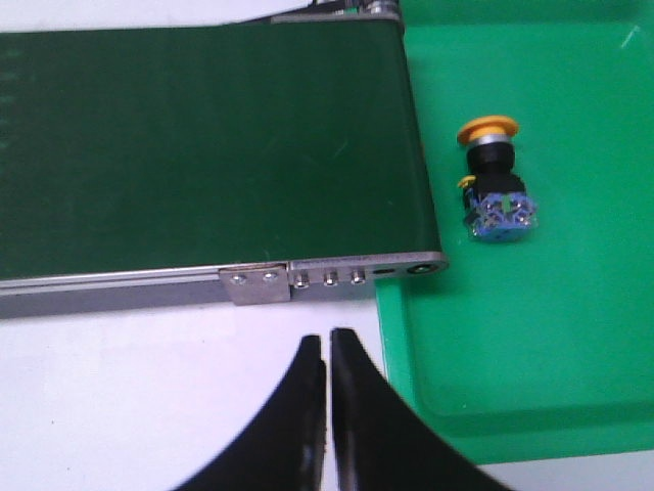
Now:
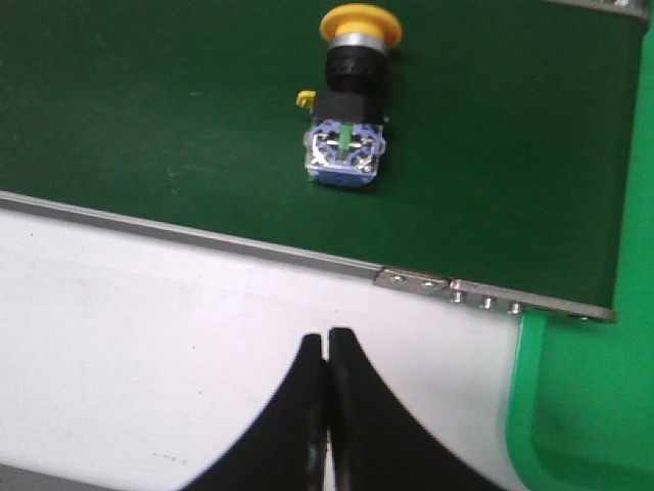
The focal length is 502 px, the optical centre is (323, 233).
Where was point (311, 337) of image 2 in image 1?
on the gripper
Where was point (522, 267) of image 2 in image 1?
[349, 235]
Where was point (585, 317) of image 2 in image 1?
[421, 266]
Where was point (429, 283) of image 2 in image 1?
[269, 274]
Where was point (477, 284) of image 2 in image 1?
[309, 260]
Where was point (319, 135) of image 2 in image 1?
moved
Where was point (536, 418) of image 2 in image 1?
[423, 390]
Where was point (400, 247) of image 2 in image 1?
[229, 245]
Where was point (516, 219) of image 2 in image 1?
[333, 194]
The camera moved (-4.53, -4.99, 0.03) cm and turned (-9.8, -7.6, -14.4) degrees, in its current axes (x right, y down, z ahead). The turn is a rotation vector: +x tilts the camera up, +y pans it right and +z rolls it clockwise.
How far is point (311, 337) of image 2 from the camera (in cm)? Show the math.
In image 1: it moves with the camera, so can't triangulate
Depth by eye ≈ 11.0 cm
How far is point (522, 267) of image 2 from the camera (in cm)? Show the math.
In image 1: (349, 235)
Lens distortion: small
Without the rotation = (349, 235) rotated by (9.8, 7.6, 14.4) degrees = (426, 164)
Parallax in y = 164 − 267 = -103 px
Pixels from centre = 164 − 233 = -69 px
Depth = (focal length × move down − pixels from centre × move ahead) / parallax = (502 × (-4.99) − (-69) × 0.03) / (-103) = (-2504.98 − (-2.07)) / (-103) = -2502.91 / (-103) = 24.3 cm
